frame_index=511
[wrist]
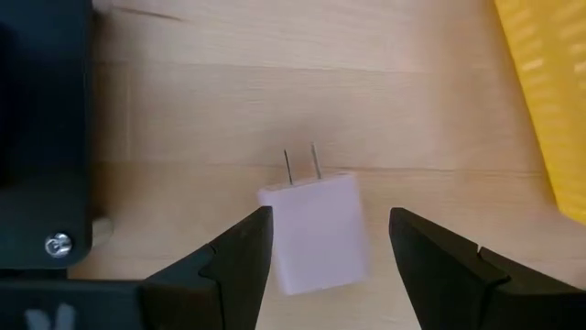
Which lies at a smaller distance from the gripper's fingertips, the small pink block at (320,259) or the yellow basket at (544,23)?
small pink block
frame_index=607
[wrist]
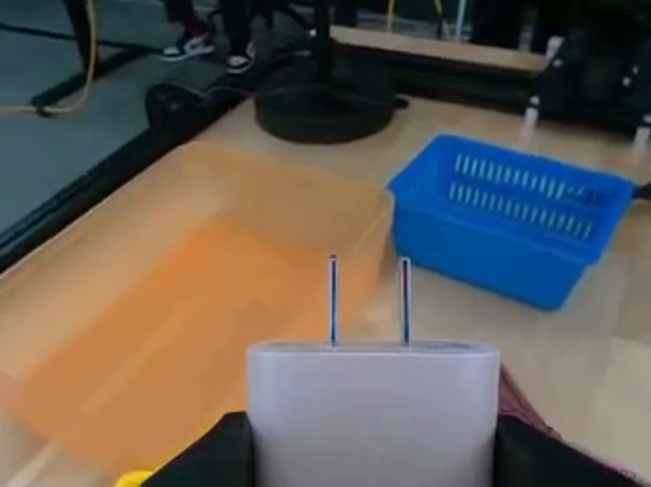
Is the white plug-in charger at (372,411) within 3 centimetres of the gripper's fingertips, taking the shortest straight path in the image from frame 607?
yep
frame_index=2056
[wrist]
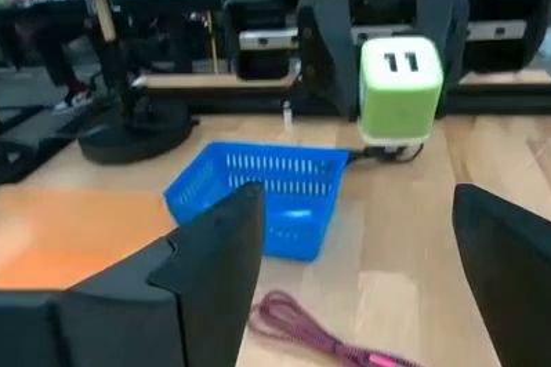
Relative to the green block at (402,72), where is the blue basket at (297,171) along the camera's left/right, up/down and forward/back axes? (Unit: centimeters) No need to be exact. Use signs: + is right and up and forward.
(-5, -7, +27)
